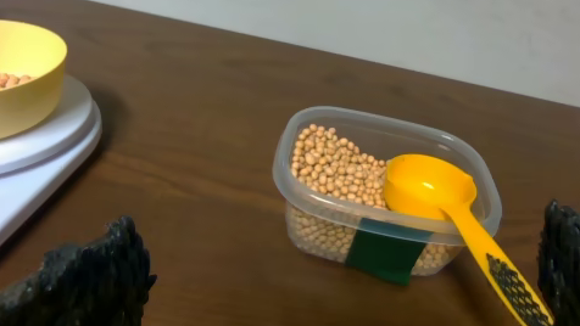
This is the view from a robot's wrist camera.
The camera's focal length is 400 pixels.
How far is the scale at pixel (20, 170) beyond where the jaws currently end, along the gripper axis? around 15.6 cm
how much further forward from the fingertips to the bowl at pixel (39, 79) around 17.6 cm
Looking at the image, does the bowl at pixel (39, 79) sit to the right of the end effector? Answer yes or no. no
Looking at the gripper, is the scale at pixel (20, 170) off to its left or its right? left
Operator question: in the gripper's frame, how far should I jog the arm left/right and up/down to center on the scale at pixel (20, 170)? 21.6 cm left / 7.7 cm down
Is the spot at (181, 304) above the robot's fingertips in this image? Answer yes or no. no
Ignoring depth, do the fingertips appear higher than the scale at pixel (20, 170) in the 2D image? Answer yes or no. no
